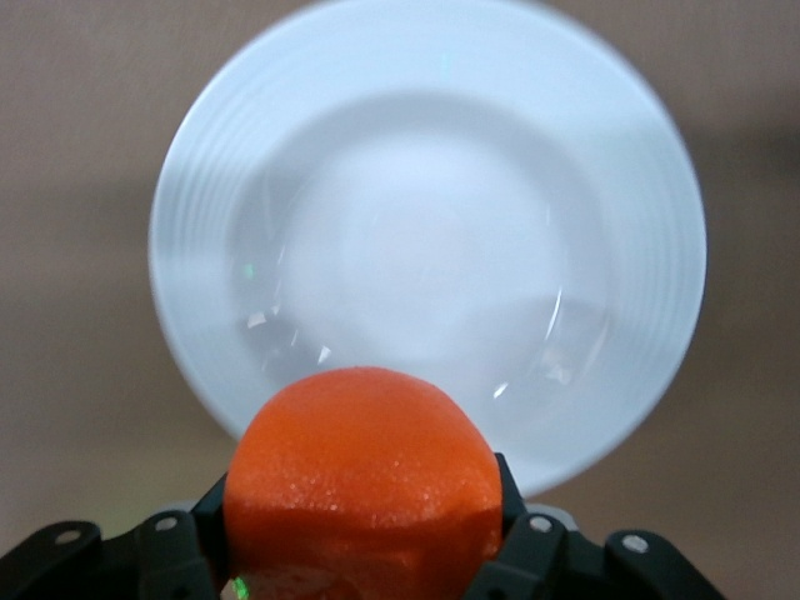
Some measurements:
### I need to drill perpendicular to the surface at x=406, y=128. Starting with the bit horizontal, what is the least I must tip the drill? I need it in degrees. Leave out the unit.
63

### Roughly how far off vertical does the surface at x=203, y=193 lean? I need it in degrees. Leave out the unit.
76

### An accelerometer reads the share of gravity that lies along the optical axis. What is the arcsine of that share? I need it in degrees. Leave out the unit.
66

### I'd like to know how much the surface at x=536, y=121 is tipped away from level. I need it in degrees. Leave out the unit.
12

